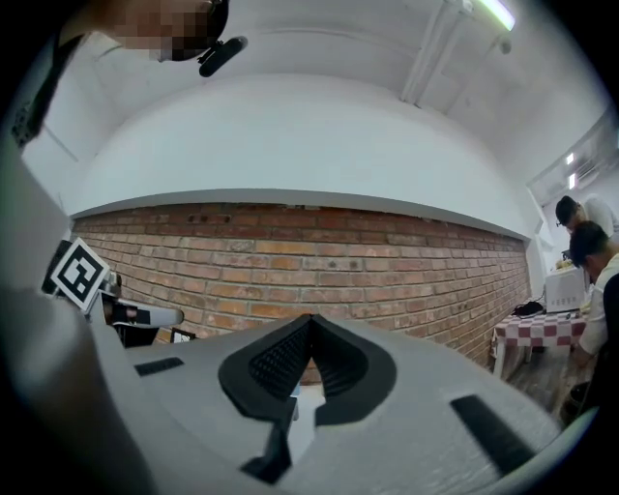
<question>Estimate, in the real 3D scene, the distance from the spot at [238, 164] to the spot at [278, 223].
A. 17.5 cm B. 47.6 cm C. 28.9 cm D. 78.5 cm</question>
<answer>C</answer>
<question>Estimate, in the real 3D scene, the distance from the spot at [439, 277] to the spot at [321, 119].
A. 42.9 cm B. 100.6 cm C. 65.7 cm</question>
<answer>B</answer>
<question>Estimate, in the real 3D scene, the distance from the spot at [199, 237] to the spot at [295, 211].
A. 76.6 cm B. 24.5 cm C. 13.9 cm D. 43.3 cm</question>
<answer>D</answer>
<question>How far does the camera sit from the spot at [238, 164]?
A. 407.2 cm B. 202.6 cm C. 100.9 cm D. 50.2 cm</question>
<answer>D</answer>
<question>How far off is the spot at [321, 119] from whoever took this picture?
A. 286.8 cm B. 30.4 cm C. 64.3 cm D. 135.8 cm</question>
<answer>C</answer>
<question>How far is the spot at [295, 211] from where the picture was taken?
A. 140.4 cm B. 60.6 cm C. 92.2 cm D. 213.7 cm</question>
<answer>B</answer>
